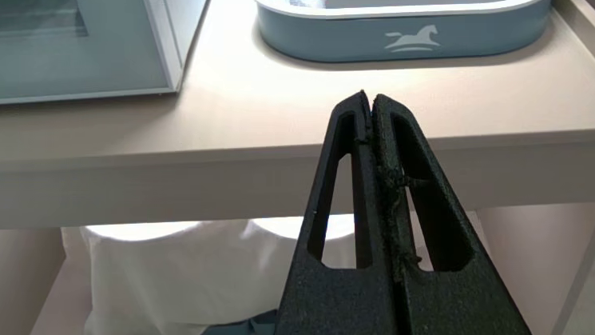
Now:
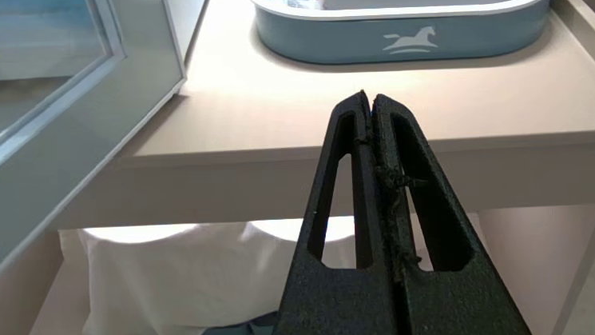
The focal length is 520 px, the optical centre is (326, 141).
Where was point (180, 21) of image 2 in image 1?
[181, 19]
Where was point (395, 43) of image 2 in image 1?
[397, 41]
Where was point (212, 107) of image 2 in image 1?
[214, 105]
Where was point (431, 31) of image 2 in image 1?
[433, 30]
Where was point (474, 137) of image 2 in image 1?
[475, 136]
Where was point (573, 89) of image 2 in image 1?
[575, 87]
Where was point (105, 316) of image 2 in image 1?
[106, 313]
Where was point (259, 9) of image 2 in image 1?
[261, 7]
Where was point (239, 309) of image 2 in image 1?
[240, 306]
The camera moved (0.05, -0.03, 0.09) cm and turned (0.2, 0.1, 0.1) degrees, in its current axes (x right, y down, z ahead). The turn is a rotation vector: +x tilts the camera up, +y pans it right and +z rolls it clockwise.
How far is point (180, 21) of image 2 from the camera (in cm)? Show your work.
Match in image 1: (181, 19)
Lens distortion: small
With the camera's turn undone = (181, 19) rotated by (-0.2, -0.1, -0.1) degrees = (180, 21)
Disparity in x = 180 - 180 = 0 px, too small to triangulate
Depth by eye ≈ 54.1 cm
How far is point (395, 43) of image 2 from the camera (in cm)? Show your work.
Match in image 1: (397, 41)
Lens distortion: small
With the camera's turn undone = (397, 41) rotated by (-0.2, -0.1, -0.1) degrees = (396, 43)
Disparity in x = 396 - 395 = 1 px, too small to triangulate
Depth by eye ≈ 54.1 cm
